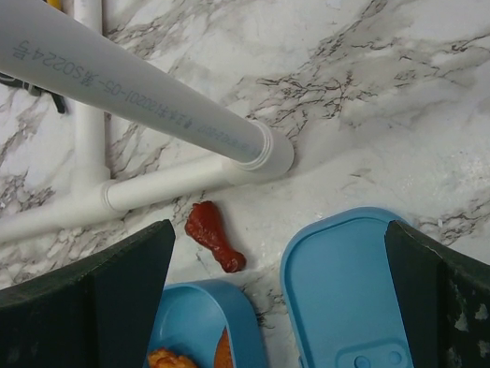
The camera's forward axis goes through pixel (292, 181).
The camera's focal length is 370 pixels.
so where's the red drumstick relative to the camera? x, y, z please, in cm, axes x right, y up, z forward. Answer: (-5.8, -4.1, 27.6)
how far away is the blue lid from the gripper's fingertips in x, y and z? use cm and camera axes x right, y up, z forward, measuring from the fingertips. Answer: (5.2, -6.9, 8.5)
